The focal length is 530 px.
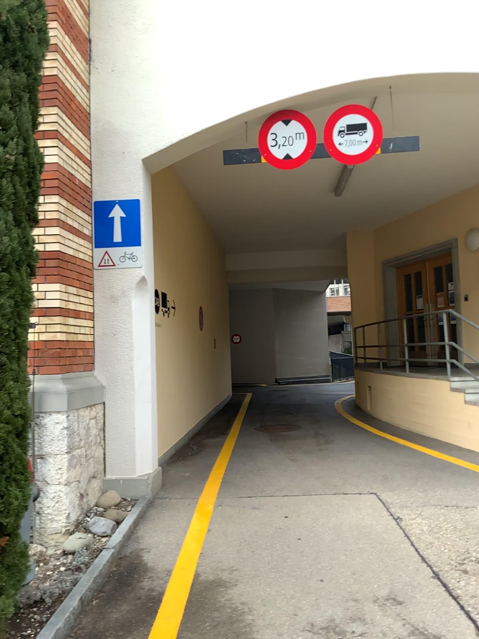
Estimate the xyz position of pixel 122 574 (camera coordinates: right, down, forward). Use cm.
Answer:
(-79, 177, 358)

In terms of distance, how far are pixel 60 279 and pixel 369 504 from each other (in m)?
3.34

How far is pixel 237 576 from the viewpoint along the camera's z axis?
3.46 m

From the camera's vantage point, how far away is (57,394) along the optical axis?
4359mm

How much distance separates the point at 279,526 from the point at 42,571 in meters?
1.78

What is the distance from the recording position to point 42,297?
4.48 meters

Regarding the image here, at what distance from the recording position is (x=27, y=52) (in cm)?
274

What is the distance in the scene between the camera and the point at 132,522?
443 cm

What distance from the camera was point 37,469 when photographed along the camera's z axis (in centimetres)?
425

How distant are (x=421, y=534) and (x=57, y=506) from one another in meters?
2.88

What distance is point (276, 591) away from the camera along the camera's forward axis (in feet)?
10.7

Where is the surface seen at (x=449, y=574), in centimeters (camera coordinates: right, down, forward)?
(135, 167, 338)

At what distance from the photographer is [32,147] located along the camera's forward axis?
2762mm

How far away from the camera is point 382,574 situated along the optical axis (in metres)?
3.41

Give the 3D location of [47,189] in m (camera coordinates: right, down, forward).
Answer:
(-1.63, -1.05, 4.52)
